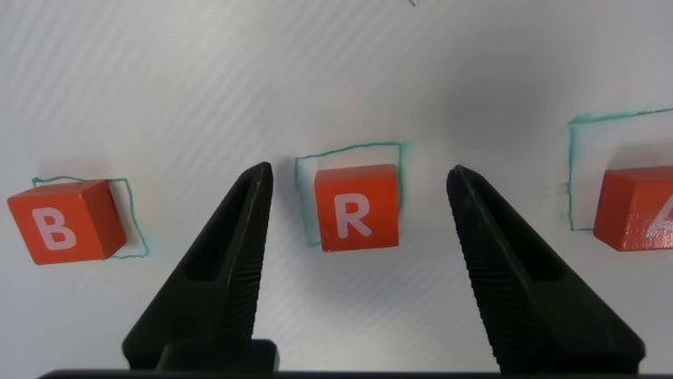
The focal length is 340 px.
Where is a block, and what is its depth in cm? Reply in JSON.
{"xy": [636, 211], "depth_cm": 12.4}
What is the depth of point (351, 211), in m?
0.12
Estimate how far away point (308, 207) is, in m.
0.14
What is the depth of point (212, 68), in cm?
12.3
